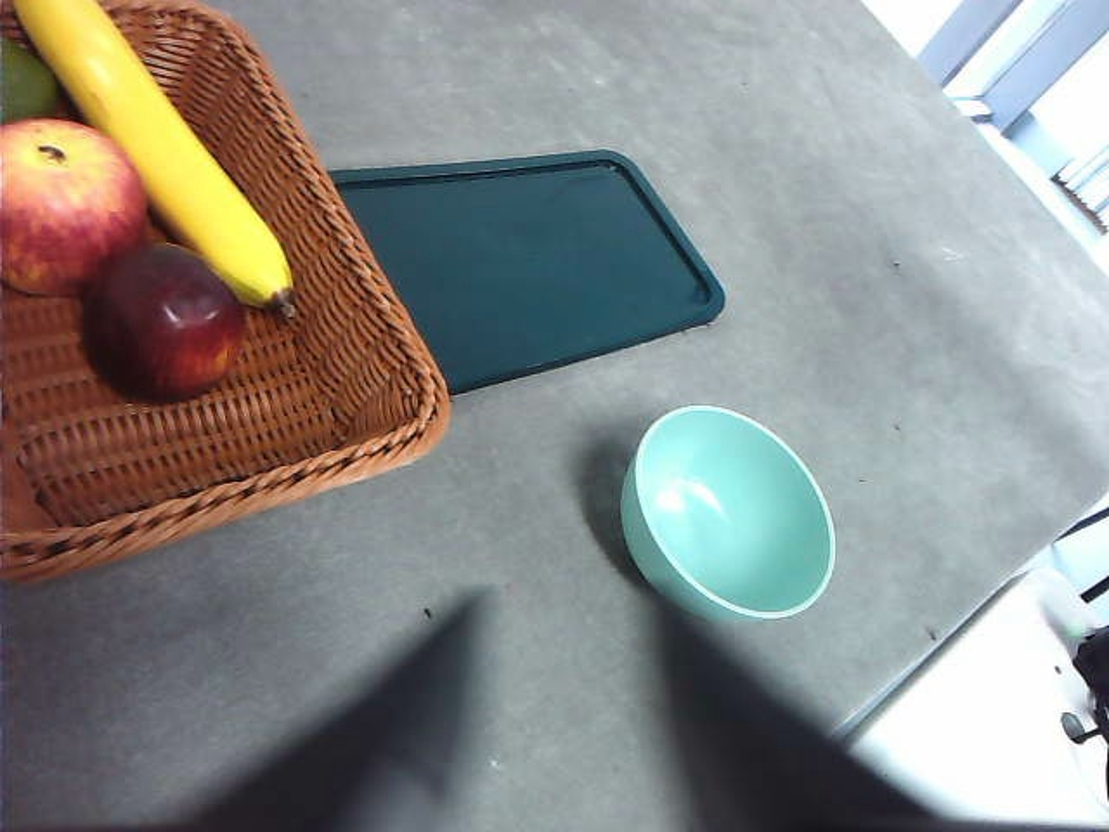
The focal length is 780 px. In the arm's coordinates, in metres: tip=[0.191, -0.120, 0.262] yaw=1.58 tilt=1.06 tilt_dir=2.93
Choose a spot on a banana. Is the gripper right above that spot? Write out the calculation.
Banana: pixel (165, 146)
Spot straight below the gripper: below the image
Offset right in the image ~ -0.144 m
Offset up in the image ~ 0.283 m
Image right, in the arm's axes = (cos(yaw), sin(yaw)) = (cos(1.58), sin(1.58)) = (-0.009, 1.000)
Image up, in the arm's axes = (-sin(yaw), cos(yaw)) = (-1.000, -0.009)
Move = offset right * image right + offset up * image up = -0.144 * (-0.009, 1.000) + 0.283 * (-1.000, -0.009) = (-0.282, -0.147) m
New position = tip + move = (0.191, -0.120) + (-0.282, -0.147) = (-0.091, -0.267) m
Distance to move = sqrt((-0.282)**2 + (-0.147)**2) = 0.318 m
Lined up (within 0.02 m)? 0.318 >= 0.02, so no
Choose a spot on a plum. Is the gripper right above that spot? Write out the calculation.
Plum: pixel (165, 319)
Spot straight below the gripper: below the image
Offset right in the image ~ -0.112 m
Offset up in the image ~ 0.174 m
Image right, in the arm's axes = (cos(yaw), sin(yaw)) = (cos(1.58), sin(1.58)) = (-0.009, 1.000)
Image up, in the arm's axes = (-sin(yaw), cos(yaw)) = (-1.000, -0.009)
Move = offset right * image right + offset up * image up = -0.112 * (-0.009, 1.000) + 0.174 * (-1.000, -0.009) = (-0.173, -0.114) m
New position = tip + move = (0.191, -0.120) + (-0.173, -0.114) = (0.018, -0.234) m
Distance to move = sqrt((-0.173)**2 + (-0.114)**2) = 0.207 m
Lined up (within 0.02 m)? 0.207 >= 0.02, so no
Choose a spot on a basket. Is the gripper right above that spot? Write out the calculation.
Basket: pixel (262, 399)
Spot straight below the gripper: below the image
Offset right in the image ~ -0.075 m
Offset up in the image ~ 0.189 m
Image right, in the arm's axes = (cos(yaw), sin(yaw)) = (cos(1.58), sin(1.58)) = (-0.009, 1.000)
Image up, in the arm's axes = (-sin(yaw), cos(yaw)) = (-1.000, -0.009)
Move = offset right * image right + offset up * image up = -0.075 * (-0.009, 1.000) + 0.189 * (-1.000, -0.009) = (-0.188, -0.077) m
New position = tip + move = (0.191, -0.120) + (-0.188, -0.077) = (0.003, -0.197) m
Distance to move = sqrt((-0.188)**2 + (-0.077)**2) = 0.203 m
Lined up (within 0.02 m)? 0.203 >= 0.02, so no
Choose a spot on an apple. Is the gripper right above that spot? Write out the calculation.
Apple: pixel (61, 198)
Spot straight below the gripper: below the image
Offset right in the image ~ -0.163 m
Offset up in the image ~ 0.215 m
Image right, in the arm's axes = (cos(yaw), sin(yaw)) = (cos(1.58), sin(1.58)) = (-0.009, 1.000)
Image up, in the arm's axes = (-sin(yaw), cos(yaw)) = (-1.000, -0.009)
Move = offset right * image right + offset up * image up = -0.163 * (-0.009, 1.000) + 0.215 * (-1.000, -0.009) = (-0.214, -0.165) m
New position = tip + move = (0.191, -0.120) + (-0.214, -0.165) = (-0.023, -0.285) m
Distance to move = sqrt((-0.214)**2 + (-0.165)**2) = 0.270 m
Lined up (within 0.02 m)? 0.270 >= 0.02, so no
